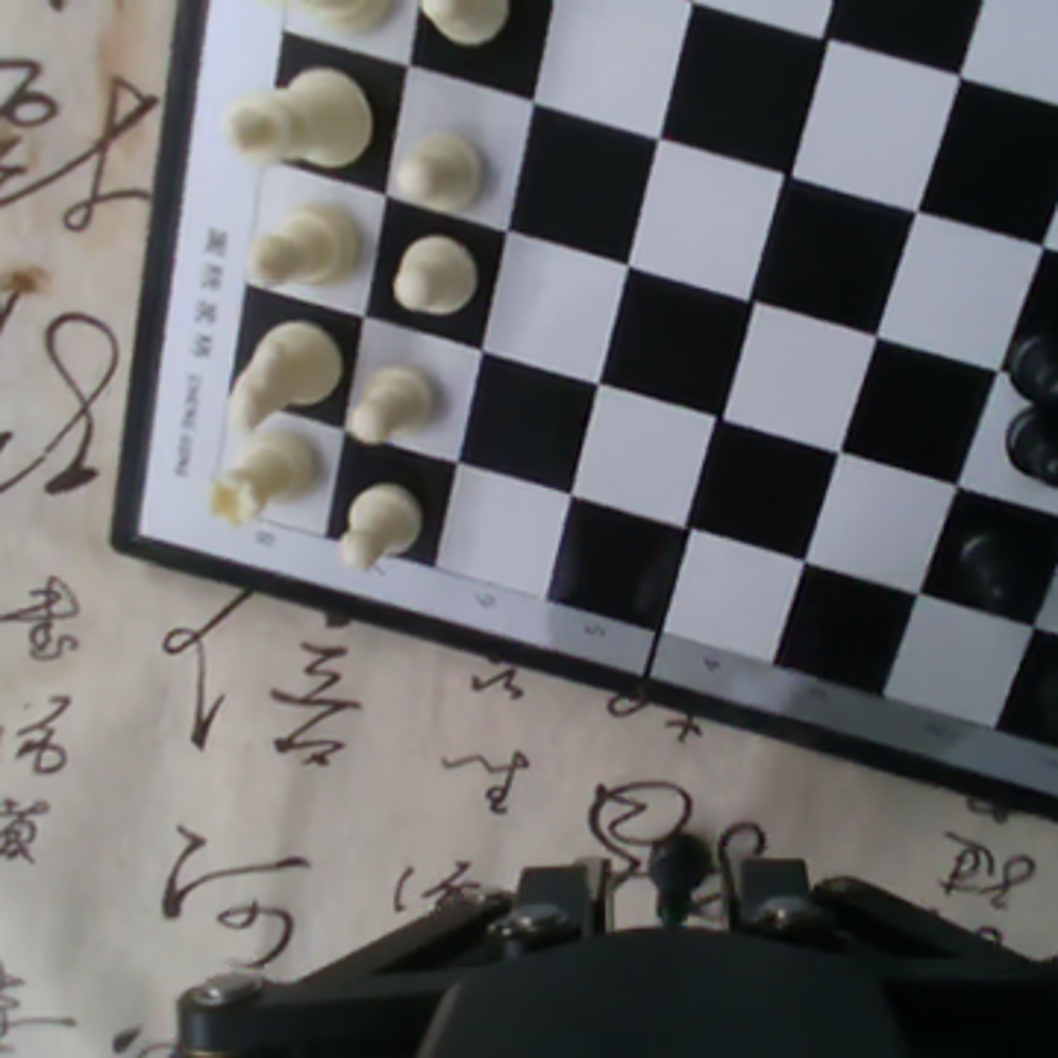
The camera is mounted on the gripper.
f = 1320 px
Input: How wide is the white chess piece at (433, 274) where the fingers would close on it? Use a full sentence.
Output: The physical width of the white chess piece at (433, 274) comes out to 0.6 inches.
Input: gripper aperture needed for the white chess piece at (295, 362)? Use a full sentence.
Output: To fit around the white chess piece at (295, 362), the fingers should spread 0.5 inches.
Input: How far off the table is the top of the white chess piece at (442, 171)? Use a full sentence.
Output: Measured up from the table, the highest point of the white chess piece at (442, 171) is at 1.3 inches.
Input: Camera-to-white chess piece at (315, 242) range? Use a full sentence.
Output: Looking through the camera, the white chess piece at (315, 242) is about 9.0 inches away.
